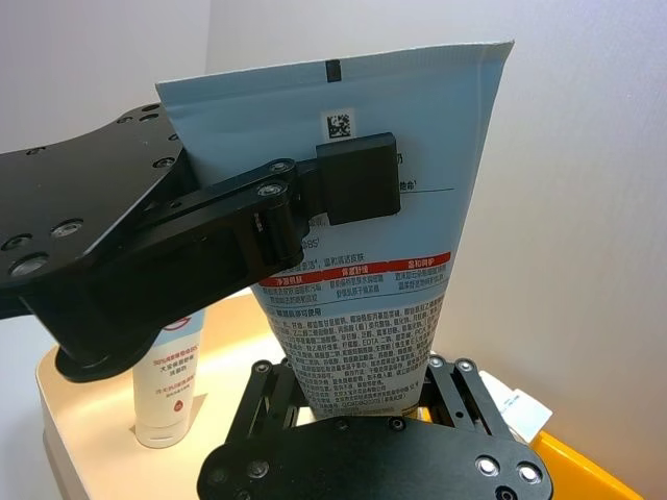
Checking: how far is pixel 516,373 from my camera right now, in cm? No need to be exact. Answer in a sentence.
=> Pixel 516,373 is at a depth of 41 centimeters.
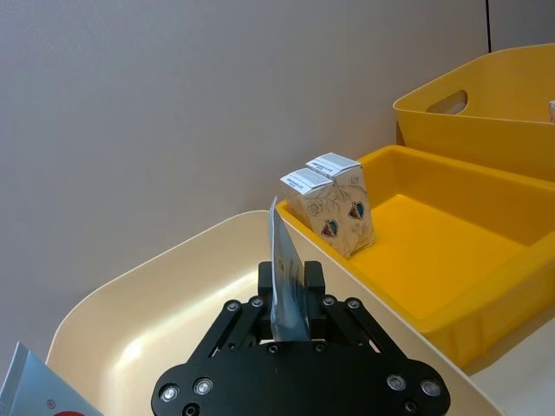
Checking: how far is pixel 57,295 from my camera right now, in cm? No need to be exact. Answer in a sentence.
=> Pixel 57,295 is at a depth of 35 centimeters.
